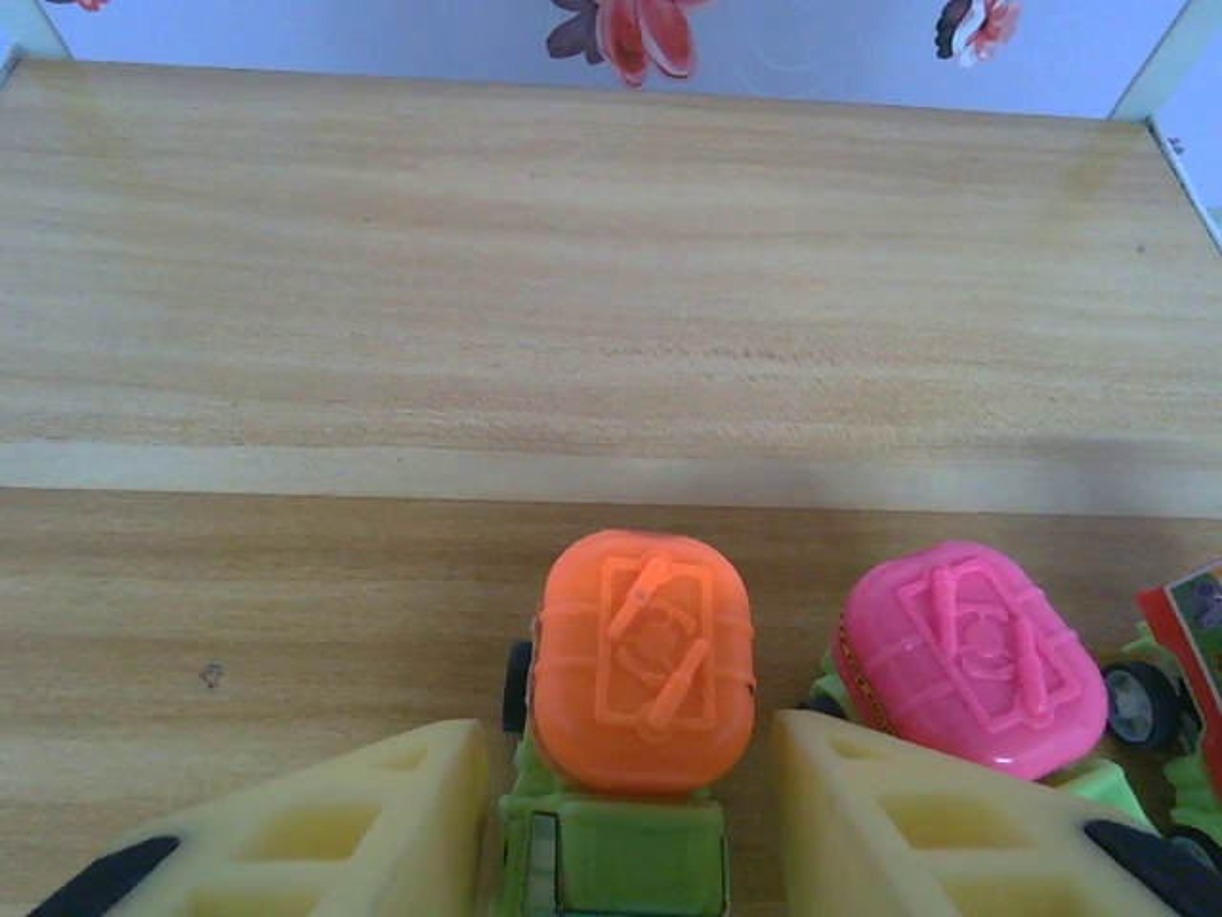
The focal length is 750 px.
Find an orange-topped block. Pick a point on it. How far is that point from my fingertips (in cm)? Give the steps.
Where the fingertips would meet: pixel (630, 751), depth ≈ 9.3 cm
Orange-topped block: pixel (642, 692), depth ≈ 8.0 cm
Forward = object depth − fingertip depth = 8.0 − 9.3 = -1.3 cm
Right of the fingertips ≈ 0.1 cm
Down from the fingertips ≈ -1.1 cm
Straight-line distance = √(forward² + right² + down²) = √((-1.3)² + 0.1² + (-1.1)²) = 1.7 cm
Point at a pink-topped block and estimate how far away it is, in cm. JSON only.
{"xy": [957, 658], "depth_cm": 8.9}
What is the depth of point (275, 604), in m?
0.118
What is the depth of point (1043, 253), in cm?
17.0
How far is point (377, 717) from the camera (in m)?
0.111
